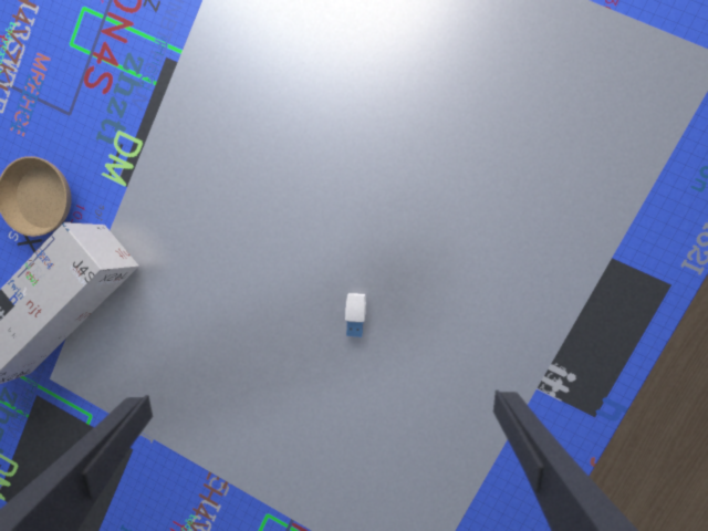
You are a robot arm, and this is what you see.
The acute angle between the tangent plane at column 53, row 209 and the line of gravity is 90°.
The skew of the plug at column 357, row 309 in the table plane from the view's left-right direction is 87°.
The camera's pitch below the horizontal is 82°.
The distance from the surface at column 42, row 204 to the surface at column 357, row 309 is 27.9 cm.
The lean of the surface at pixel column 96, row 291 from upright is 0°.
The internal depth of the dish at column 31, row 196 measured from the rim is 1.1 cm.
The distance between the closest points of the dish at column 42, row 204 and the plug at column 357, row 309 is 23.8 cm.
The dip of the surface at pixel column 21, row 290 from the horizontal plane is 0°.
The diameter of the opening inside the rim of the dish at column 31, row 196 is 6.1 cm.
